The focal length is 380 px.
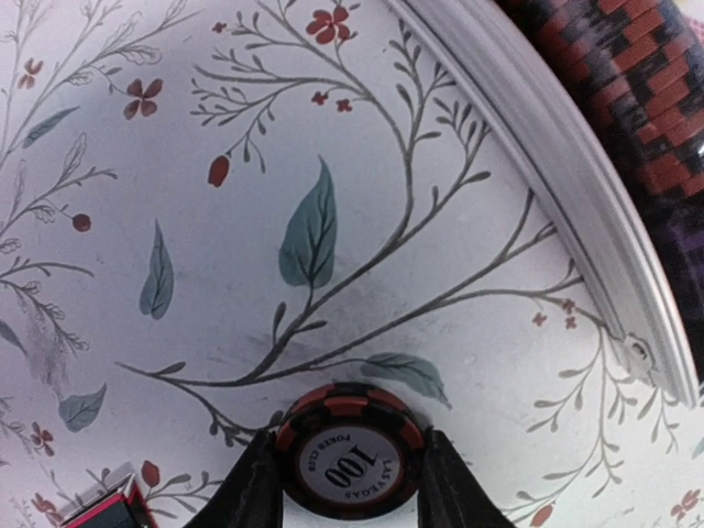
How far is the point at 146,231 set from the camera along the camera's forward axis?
9.4 centimetres

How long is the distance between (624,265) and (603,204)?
15mm

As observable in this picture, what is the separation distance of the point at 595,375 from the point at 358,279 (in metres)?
0.077

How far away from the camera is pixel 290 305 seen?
9.4 centimetres

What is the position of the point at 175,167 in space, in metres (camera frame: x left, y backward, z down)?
(0.047, -0.093, -0.025)

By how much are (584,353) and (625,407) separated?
0.030 m

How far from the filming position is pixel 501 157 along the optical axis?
89 mm

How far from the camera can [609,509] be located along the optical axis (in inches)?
3.71

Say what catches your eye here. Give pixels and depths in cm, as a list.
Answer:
- striped poker chip (350, 457): 8.3 cm
- case (550, 143): 6.6 cm

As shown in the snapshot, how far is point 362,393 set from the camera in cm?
8.7

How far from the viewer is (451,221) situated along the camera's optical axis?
3.58 inches

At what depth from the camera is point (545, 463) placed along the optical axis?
9.4 cm

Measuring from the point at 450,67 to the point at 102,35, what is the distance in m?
0.112

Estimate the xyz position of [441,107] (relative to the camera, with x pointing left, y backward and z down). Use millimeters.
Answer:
(-24, -89, -39)

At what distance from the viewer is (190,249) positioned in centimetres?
9.4
